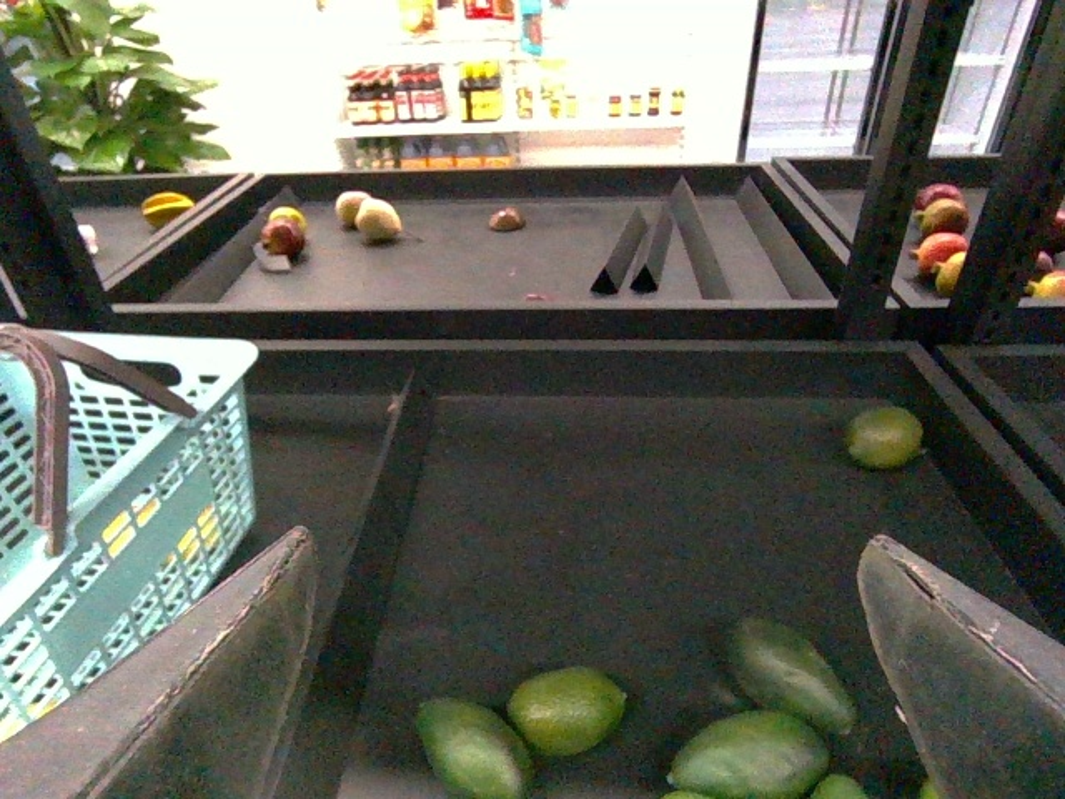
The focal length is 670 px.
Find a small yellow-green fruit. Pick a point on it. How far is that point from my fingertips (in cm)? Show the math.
Where the fingertips would meet: pixel (585, 556), depth ≈ 10.0 cm
Small yellow-green fruit: pixel (882, 436), depth ≈ 71.6 cm
Forward = object depth − fingertip depth = 71.6 − 10.0 = 61.6 cm
Right of the fingertips ≈ 37.2 cm
Down from the fingertips ≈ 0.9 cm
Straight-line distance = √(forward² + right² + down²) = √(61.6² + 37.2² + 0.9²) = 72.0 cm
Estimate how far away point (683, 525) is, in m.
0.678
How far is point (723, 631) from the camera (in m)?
0.562
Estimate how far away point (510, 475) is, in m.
0.752
